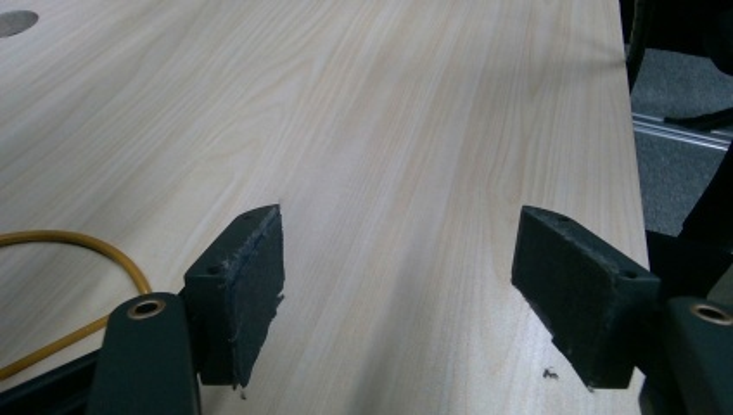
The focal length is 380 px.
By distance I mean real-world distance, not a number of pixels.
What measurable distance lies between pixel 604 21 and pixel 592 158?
0.180m

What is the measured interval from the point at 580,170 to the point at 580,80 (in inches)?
3.75

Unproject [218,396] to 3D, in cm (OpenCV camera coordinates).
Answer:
(-6.1, 7.8, 15.3)

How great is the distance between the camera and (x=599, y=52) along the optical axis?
11.86 inches

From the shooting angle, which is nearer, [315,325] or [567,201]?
[315,325]

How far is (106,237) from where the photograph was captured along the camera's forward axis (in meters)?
0.199

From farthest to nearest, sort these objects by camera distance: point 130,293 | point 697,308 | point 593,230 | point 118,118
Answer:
point 118,118 > point 593,230 > point 130,293 > point 697,308

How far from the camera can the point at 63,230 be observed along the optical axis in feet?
0.660

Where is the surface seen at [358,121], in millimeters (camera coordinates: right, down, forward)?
(-5, -58, 253)

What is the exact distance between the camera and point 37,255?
192mm

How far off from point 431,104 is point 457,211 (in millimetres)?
93

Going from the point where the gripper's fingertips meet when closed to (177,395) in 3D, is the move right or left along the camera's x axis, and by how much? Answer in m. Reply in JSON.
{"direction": "left", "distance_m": 0.036}

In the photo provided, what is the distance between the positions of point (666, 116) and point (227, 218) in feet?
4.956

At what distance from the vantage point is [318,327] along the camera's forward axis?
170 mm

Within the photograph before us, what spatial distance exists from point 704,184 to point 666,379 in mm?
1349

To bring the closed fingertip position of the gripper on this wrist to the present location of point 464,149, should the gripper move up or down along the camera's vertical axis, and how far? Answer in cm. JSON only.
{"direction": "up", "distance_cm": 4.4}

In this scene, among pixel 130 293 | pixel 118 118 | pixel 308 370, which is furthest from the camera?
pixel 118 118

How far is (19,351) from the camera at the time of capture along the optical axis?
163 millimetres

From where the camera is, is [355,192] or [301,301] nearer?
[301,301]

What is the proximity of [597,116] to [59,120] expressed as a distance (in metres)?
0.368

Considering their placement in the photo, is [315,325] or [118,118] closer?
[315,325]

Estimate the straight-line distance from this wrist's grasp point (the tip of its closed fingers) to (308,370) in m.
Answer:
0.084

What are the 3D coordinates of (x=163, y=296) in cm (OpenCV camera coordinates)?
(-4.0, 1.7, 7.3)

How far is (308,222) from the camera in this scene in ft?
0.672

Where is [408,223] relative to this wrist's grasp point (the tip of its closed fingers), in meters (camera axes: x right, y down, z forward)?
(0.013, 0.001, 0.090)

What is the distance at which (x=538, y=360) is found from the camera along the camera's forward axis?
0.162 meters

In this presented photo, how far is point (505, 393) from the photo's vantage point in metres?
0.154
